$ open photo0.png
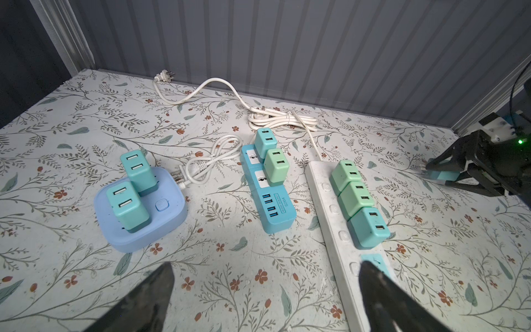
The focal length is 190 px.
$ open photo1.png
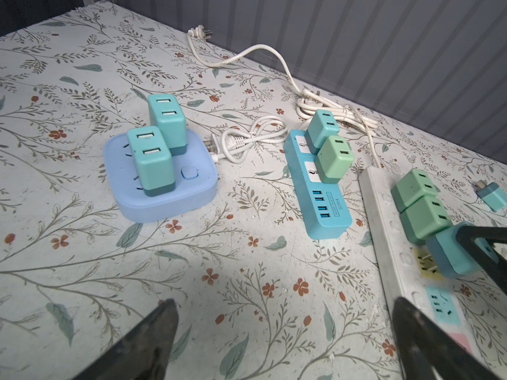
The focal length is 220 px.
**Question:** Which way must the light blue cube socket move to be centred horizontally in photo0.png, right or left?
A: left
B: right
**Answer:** A

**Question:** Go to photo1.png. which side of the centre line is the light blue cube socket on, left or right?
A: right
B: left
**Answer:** B

